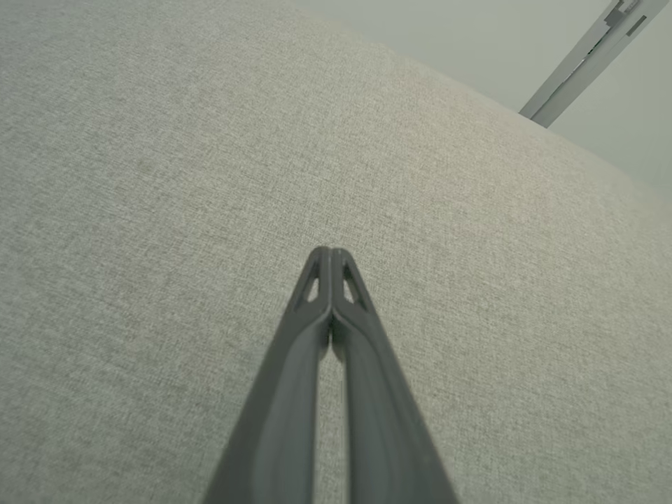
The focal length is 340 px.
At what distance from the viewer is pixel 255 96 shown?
0.213 m

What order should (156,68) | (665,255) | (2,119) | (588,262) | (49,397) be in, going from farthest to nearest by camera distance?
1. (665,255)
2. (588,262)
3. (156,68)
4. (2,119)
5. (49,397)

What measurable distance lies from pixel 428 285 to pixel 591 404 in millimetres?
102

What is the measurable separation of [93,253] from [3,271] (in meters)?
0.030

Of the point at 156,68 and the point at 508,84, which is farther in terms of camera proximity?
the point at 508,84

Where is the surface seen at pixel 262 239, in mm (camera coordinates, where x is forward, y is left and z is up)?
(158, 35, 6)

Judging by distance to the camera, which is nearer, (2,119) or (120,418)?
(120,418)

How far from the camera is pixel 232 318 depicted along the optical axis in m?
0.136

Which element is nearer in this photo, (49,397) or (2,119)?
(49,397)

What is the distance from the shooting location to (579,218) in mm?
269

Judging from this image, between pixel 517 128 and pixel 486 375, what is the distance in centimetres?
28.0

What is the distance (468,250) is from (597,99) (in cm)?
65.6

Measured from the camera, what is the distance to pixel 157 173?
6.17 inches

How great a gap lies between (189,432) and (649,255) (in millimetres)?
349

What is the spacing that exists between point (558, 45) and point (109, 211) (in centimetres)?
73.5

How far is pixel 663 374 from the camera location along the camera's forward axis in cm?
20.4

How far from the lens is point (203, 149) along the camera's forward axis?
17.4cm

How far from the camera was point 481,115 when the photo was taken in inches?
12.76

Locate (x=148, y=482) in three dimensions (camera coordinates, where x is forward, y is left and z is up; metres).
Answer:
(0.105, 0.060, -0.074)

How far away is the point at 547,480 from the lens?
150 millimetres

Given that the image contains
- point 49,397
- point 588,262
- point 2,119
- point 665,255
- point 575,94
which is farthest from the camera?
point 575,94

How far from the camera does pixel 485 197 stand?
0.777ft

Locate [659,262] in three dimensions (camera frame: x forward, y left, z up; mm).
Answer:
(279, -261, -8)
